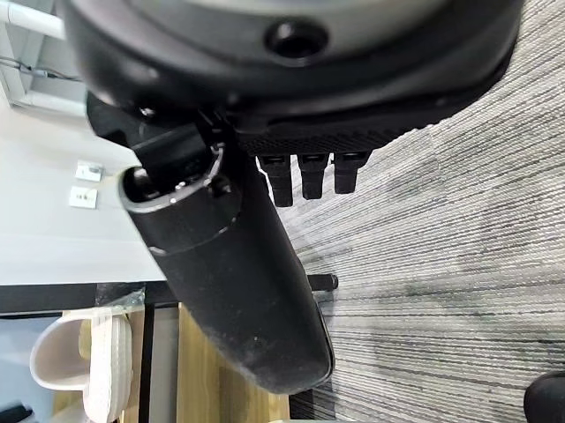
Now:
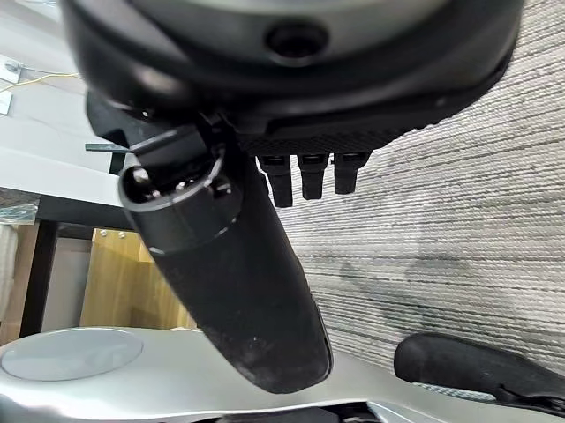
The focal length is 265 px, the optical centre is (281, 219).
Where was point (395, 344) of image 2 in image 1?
[521, 389]
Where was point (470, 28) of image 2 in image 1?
on the gripper
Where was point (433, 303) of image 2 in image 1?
[556, 335]
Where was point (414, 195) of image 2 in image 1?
[498, 216]
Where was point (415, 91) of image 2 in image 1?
on the gripper
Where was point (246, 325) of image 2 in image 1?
on the gripper
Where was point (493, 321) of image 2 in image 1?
out of view
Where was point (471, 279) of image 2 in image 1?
out of view
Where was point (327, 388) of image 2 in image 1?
out of view
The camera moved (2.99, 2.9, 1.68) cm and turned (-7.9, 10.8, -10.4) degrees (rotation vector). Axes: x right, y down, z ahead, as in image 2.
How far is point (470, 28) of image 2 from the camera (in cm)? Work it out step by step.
Same point in image 1: it moves with the camera, so can't triangulate
Depth by eye ≈ 4.3 cm
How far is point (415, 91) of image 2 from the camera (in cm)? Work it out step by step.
Same point in image 1: it moves with the camera, so can't triangulate
Depth by eye ≈ 5.0 cm
